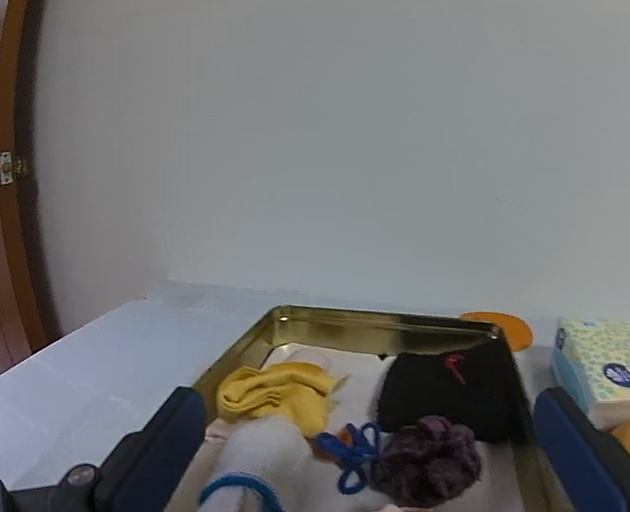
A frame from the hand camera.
Q1. How far from the camera would you say the point at (585, 83) is (millimetres)? Just the number.
A1. 324

Q2. Camera distance of the point at (88, 399) (millimetres)? Just the number.
A2. 280

Q3. What distance is the point at (427, 104) from the camera at (millimetres)? Just the number.
A3. 398

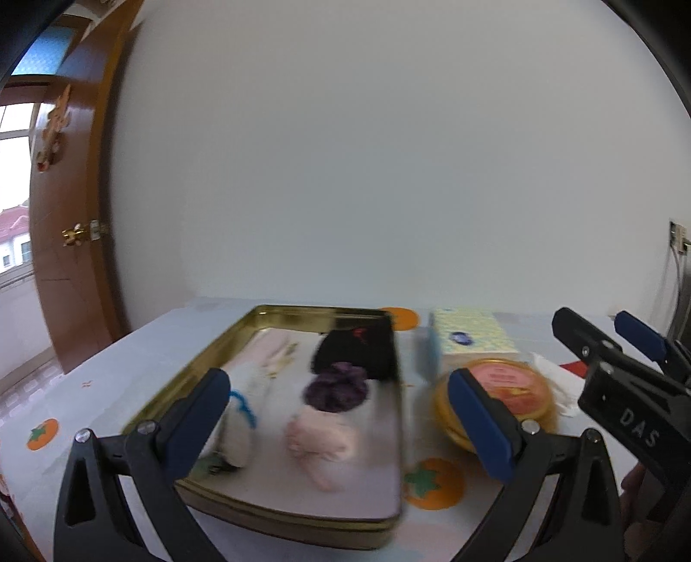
Q4. How far from the camera would you say the point at (141, 381) is (millimetres)? Just the number.
A4. 256

Q5. Camera distance of the point at (449, 415) (millimetres)? Just the number.
A5. 176

Q6. What distance is the point at (479, 94) from the camera at (millimetres)? Just the number.
A6. 323

